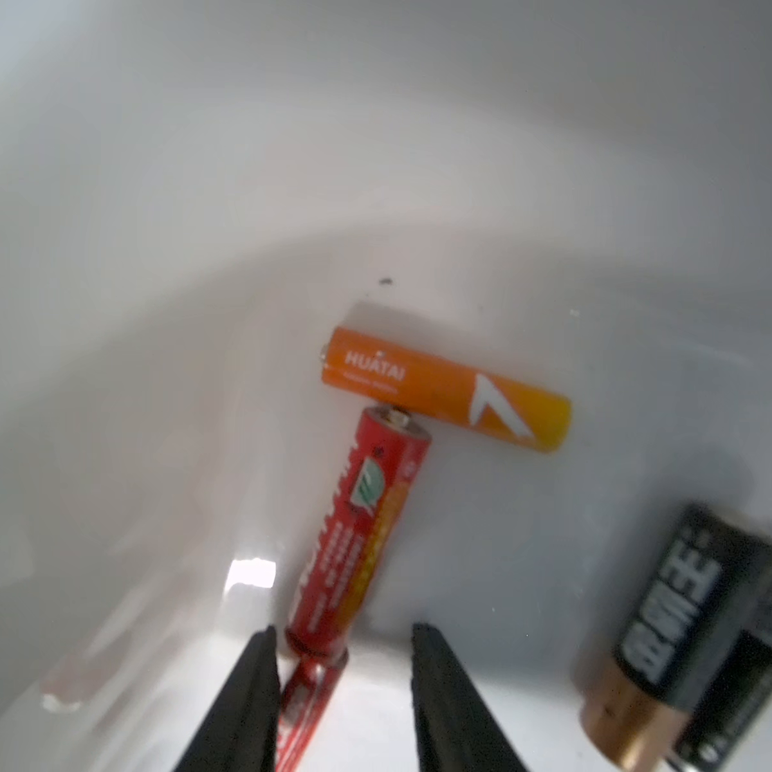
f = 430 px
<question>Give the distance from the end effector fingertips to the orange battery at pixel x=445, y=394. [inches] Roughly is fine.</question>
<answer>around 2 in</answer>
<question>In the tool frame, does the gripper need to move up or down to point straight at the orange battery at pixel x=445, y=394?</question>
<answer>up</answer>
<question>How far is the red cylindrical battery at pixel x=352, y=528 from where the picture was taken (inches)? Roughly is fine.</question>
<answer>around 3 in</answer>
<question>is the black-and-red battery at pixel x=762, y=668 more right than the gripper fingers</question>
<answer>yes</answer>
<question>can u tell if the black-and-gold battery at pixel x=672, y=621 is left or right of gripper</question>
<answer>right</answer>
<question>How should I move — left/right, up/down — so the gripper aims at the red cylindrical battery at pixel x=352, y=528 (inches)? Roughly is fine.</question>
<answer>0 in to the right and 1 in up</answer>
